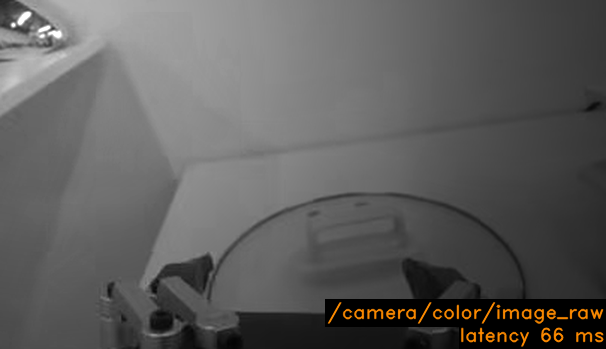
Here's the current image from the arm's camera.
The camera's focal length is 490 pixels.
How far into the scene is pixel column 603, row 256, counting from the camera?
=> Approximately 404 mm
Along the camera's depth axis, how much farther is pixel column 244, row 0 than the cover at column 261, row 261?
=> Approximately 131 mm
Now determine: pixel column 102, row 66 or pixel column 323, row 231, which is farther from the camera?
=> Pixel column 102, row 66
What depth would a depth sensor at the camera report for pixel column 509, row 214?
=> Approximately 516 mm
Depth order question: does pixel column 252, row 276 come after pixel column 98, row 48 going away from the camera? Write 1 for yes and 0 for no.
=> 0
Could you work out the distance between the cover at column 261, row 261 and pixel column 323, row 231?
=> Approximately 98 mm
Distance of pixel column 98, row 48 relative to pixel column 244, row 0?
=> Approximately 199 mm
